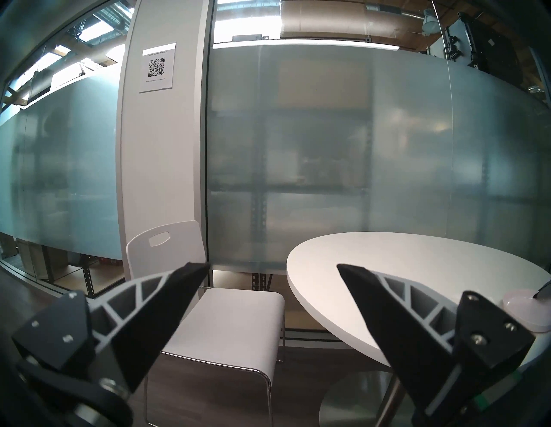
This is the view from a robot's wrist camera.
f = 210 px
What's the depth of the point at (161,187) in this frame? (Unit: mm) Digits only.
1124
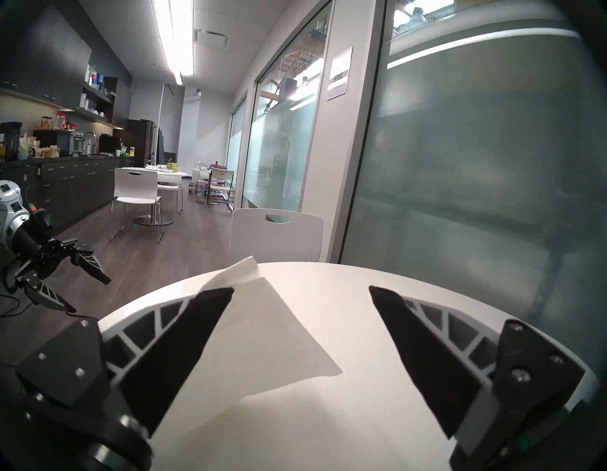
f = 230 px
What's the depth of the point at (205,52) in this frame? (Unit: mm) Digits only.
3913
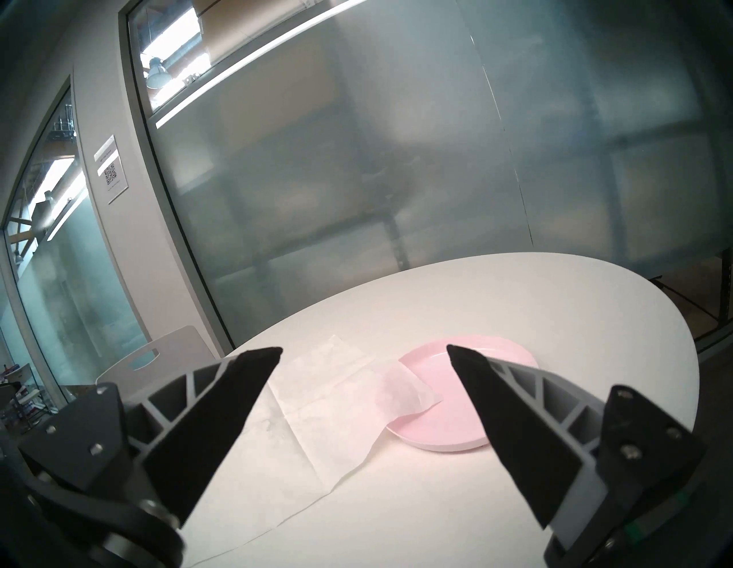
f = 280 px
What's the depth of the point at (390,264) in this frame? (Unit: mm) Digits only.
1032
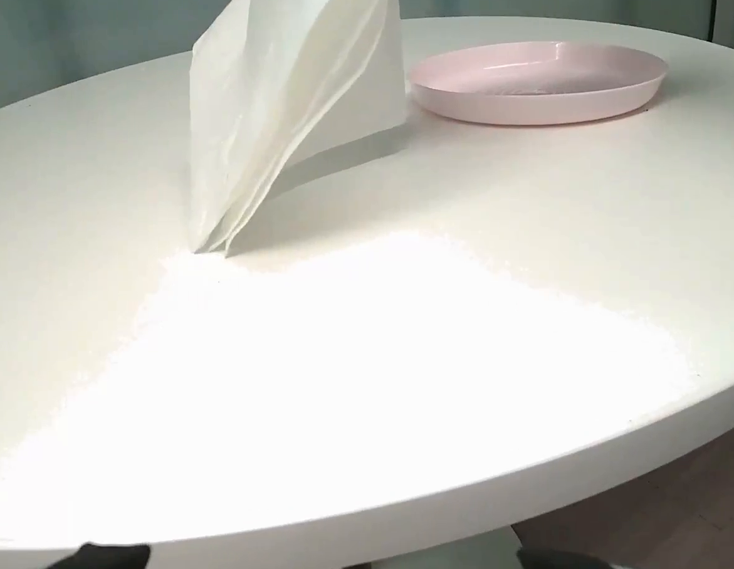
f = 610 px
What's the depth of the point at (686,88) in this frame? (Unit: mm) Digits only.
466
